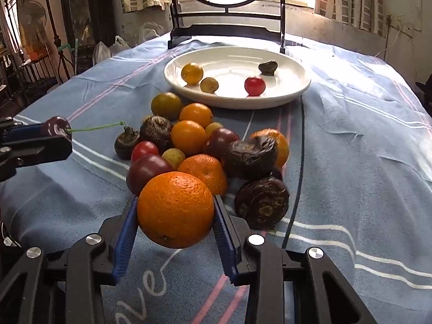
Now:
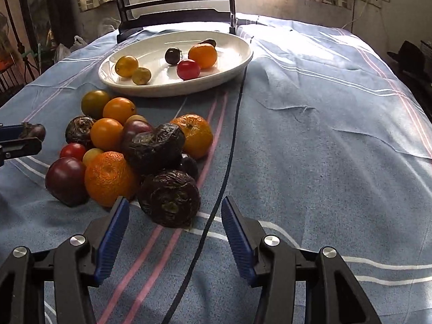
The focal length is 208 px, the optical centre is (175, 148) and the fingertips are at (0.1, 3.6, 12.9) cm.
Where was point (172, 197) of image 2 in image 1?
[271, 201]
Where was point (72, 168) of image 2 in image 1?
[160, 166]
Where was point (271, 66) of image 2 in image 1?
[324, 92]
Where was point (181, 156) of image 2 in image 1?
[273, 166]
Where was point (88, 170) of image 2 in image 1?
[182, 170]
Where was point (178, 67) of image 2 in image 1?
[245, 82]
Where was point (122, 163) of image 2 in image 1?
[219, 167]
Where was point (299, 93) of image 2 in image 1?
[350, 121]
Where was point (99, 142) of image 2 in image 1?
[182, 143]
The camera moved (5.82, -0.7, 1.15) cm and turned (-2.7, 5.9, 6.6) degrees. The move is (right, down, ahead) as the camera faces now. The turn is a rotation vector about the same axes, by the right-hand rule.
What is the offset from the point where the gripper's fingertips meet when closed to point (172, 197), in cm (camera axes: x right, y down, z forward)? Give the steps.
Match in image 1: (271, 201)
Lens distortion: too large to triangulate
Depth by eye ~ 12.7 cm
Right of the camera = (x - centre x) * depth / focal length = (172 - 175) * 12.7 / 208 = -0.2 cm
Down from the camera = (y - centre y) * depth / focal length = (197 - 148) * 12.7 / 208 = 3.0 cm
From the fingertips = (right, down, depth) - fingertips = (-0.2, 3.0, 12.7) - (0.1, 3.6, 12.9) = (-0.3, -0.6, -0.2) cm
Between the fingers? yes
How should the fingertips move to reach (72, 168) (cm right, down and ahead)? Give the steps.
Match in image 1: (160, 166)
Lens distortion: too large to triangulate
Depth by eye ~ 15.7 cm
Right of the camera ~ -8.6 cm
Down from the camera ~ 1.7 cm
From the fingertips = (right, down, depth) - fingertips = (-8.6, 1.7, 15.7) - (0.1, 3.6, 12.9) = (-8.7, -1.9, 2.8) cm
Between the fingers? no
